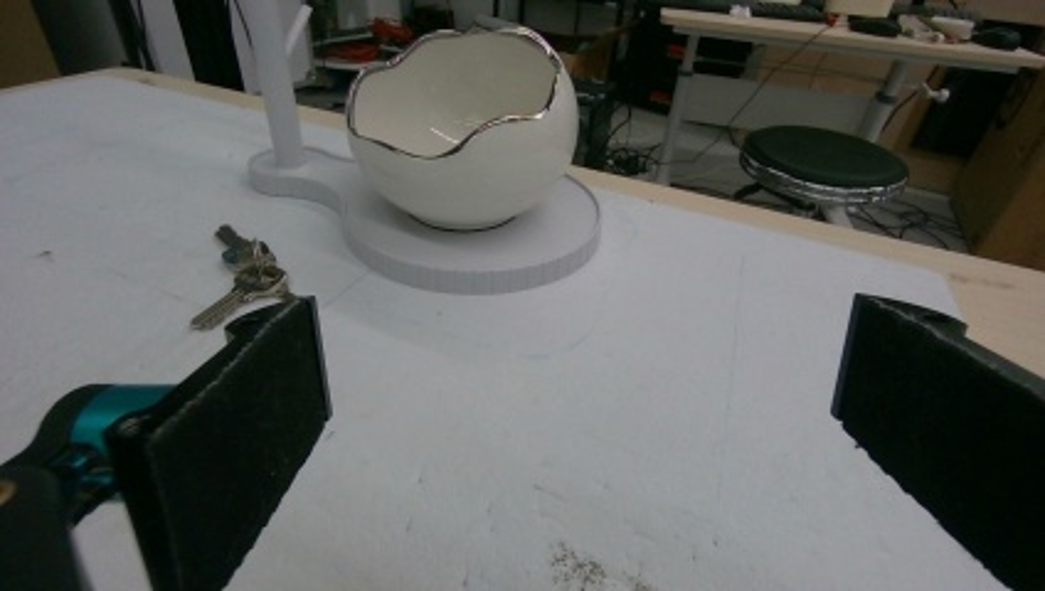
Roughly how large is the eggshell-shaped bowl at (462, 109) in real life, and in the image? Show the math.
Physical size ≈ 12.4 cm
Edges: (348, 137), (577, 123)
Size in pixels = √((577 − 348)² + (137 − 123)²) = 229 px
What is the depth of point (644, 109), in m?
2.433
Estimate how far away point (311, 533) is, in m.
0.179
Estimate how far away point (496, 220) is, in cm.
30.8
